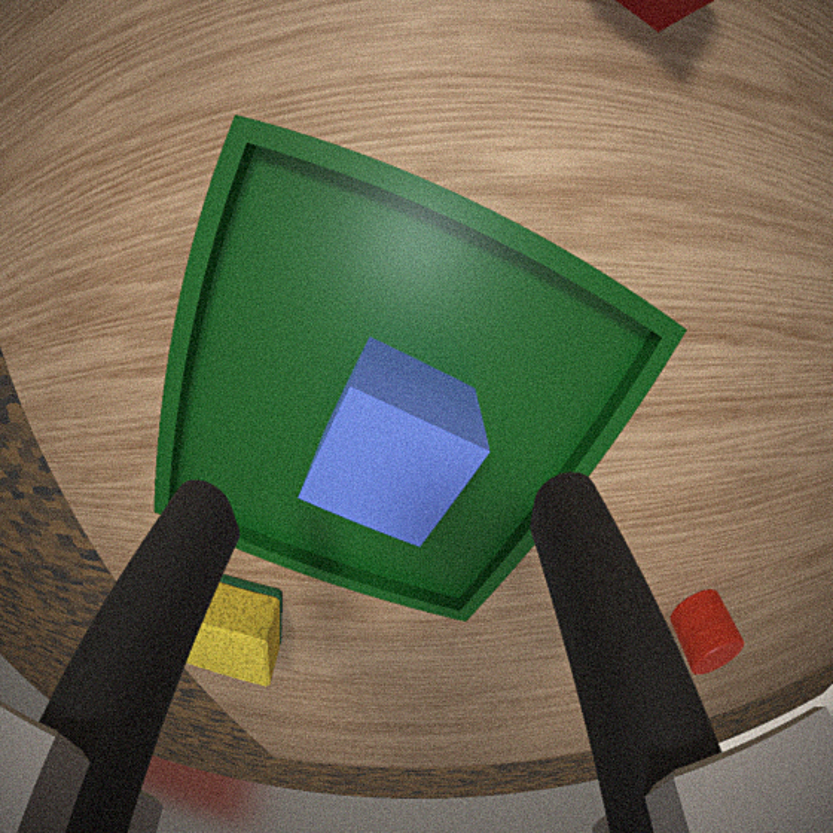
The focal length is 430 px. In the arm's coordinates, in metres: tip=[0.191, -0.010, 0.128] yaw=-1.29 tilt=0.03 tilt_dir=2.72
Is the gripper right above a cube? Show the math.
Cube: at (397, 445)
Going straight down, the gripper lands at: (389, 435)
Gap right in the picture ≈ 0.002 m
Gap up in the picture ≈ -0.004 m
Picture right, in the arm's axes = (cos(yaw), sin(yaw)) = (cos(-1.29), sin(-1.29)) = (0.277, -0.961)
Picture up, in the arm's axes = (-sin(yaw), cos(yaw)) = (0.961, 0.277)
Move = gap right × picture right + gap up × picture up = 0.002 × (0.277, -0.961) + (-0.004) × (0.961, 0.277) = (-0.003, -0.003) m
New position = tip + move = (0.191, -0.010) + (-0.003, -0.003) = (0.188, -0.013) m
Length of the move = √((-0.003)² + (-0.003)²) = 0.004 m
Lined up (within 0.02 m)? 0.004 < 0.02, so yes
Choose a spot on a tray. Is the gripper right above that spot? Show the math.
Tray: at (420, 295)
Going straight down, the gripper lands at: (389, 435)
Gap right in the picture ≈ 0.009 m
Gap up in the picture ≈ 0.030 m
Picture right, in the arm's axes = (cos(yaw), sin(yaw)) = (cos(-1.29), sin(-1.29)) = (0.277, -0.961)
Picture up, in the arm's axes = (-sin(yaw), cos(yaw)) = (0.961, 0.277)
Move = gap right × picture right + gap up × picture up = 0.009 × (0.277, -0.961) + 0.030 × (0.961, 0.277) = (0.031, 0.000) m
New position = tip + move = (0.191, -0.010) + (0.031, 0.000) = (0.222, -0.010) m
Length of the move = √(0.031² + 0.000²) = 0.031 m
Lined up (within 0.02 m)? 0.031 ≥ 0.02, so no
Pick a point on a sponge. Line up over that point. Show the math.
Sponge: at (241, 631)
Going straight down, the gripper lands at: (389, 435)
Gap right in the picture ≈ -0.088 m
Gap up in the picture ≈ -0.124 m
Picture right, in the arm's axes = (cos(yaw), sin(yaw)) = (cos(-1.29), sin(-1.29)) = (0.277, -0.961)
Picture up, in the arm's axes = (-sin(yaw), cos(yaw)) = (0.961, 0.277)
Move = gap right × picture right + gap up × picture up = -0.088 × (0.277, -0.961) + (-0.124) × (0.961, 0.277) = (-0.144, 0.050) m
New position = tip + move = (0.191, -0.010) + (-0.144, 0.050) = (0.047, 0.040) m
Length of the move = √((-0.144)² + 0.050²) = 0.152 m
Already lined up (within 0.02 m)? 0.152 ≥ 0.02, so no
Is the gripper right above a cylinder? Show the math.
Cylinder: at (705, 631)
Going straight down, the gripper lands at: (389, 435)
Gap right in the picture ≈ 0.181 m
Gap up in the picture ≈ -0.159 m
Picture right, in the arm's axes = (cos(yaw), sin(yaw)) = (cos(-1.29), sin(-1.29)) = (0.277, -0.961)
Picture up, in the arm's axes = (-sin(yaw), cos(yaw)) = (0.961, 0.277)
Move = gap right × picture right + gap up × picture up = 0.181 × (0.277, -0.961) + (-0.159) × (0.961, 0.277) = (-0.103, -0.218) m
New position = tip + move = (0.191, -0.010) + (-0.103, -0.218) = (0.088, -0.228) m
Length of the move = √((-0.103)² + (-0.218)²) = 0.241 m
Lined up (within 0.02 m)? 0.241 ≥ 0.02, so no
